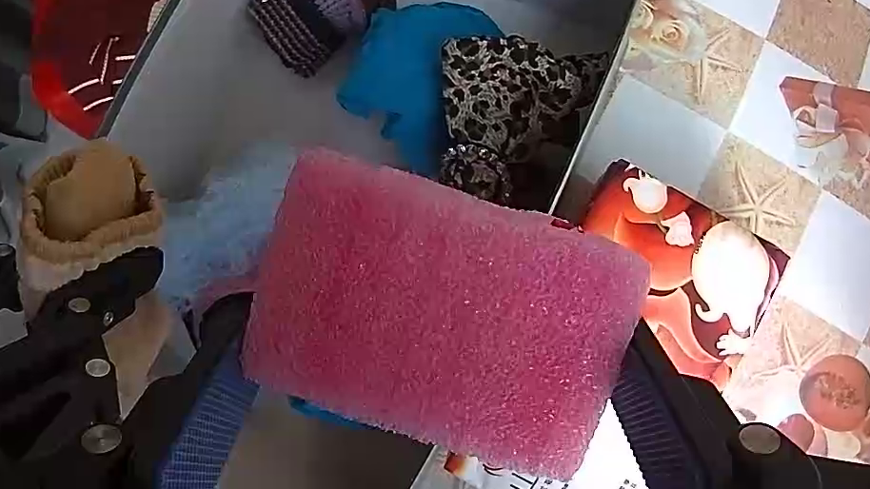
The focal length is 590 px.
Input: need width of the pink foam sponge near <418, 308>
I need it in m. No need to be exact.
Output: roughly 0.05 m
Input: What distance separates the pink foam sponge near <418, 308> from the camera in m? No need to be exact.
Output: roughly 0.10 m
